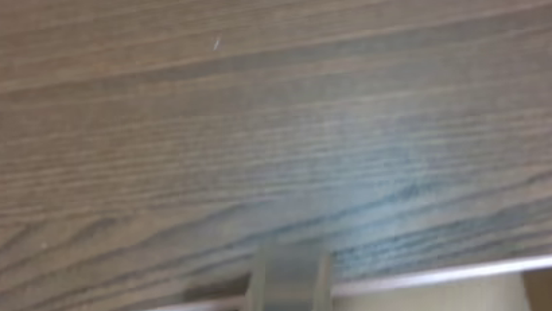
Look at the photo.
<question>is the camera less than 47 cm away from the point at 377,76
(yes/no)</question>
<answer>yes</answer>
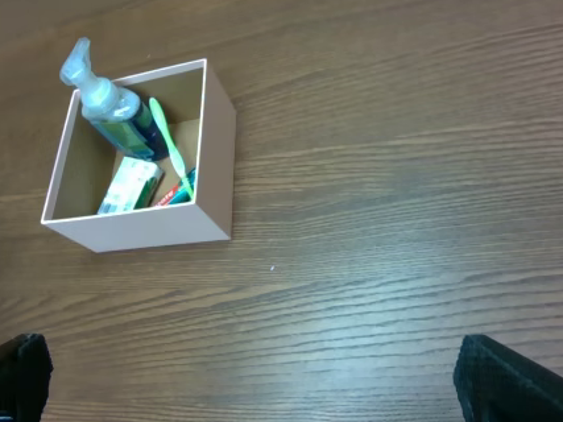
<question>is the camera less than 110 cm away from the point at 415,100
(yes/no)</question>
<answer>yes</answer>
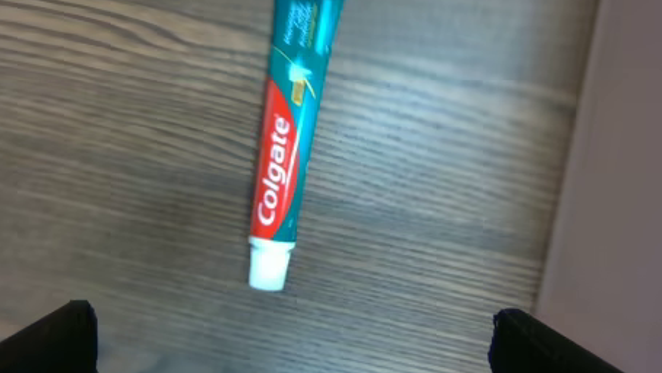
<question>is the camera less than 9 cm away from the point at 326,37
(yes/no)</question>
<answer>no</answer>
